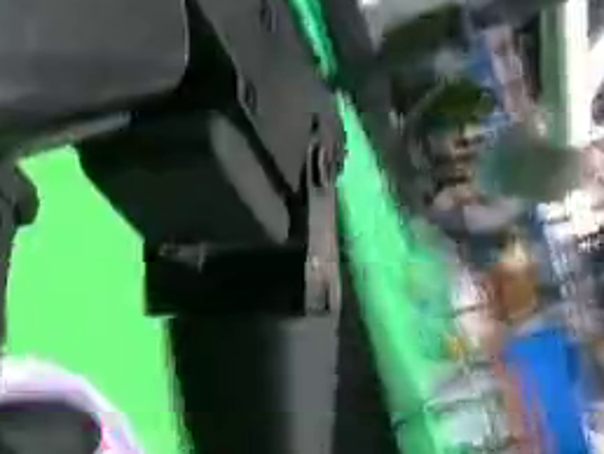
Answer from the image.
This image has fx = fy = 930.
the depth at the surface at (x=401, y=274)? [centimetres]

about 126 cm

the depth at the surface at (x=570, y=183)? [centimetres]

about 176 cm

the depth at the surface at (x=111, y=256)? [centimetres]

about 58 cm

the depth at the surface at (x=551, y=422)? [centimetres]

about 125 cm

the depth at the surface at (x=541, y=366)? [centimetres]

about 125 cm

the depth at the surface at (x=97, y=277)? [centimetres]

about 55 cm

